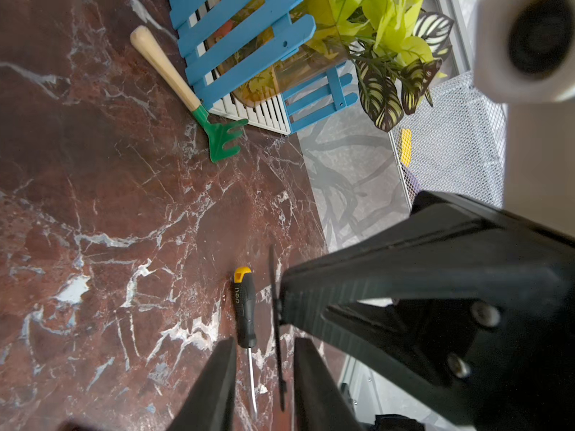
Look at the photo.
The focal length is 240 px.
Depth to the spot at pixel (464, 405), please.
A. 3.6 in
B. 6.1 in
A
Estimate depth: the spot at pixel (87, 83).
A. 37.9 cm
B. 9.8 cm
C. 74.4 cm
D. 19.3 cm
D
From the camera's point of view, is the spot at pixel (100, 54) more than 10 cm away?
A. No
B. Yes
B
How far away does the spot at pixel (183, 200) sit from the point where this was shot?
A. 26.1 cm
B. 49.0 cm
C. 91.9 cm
A
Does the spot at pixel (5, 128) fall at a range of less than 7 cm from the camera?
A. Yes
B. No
B
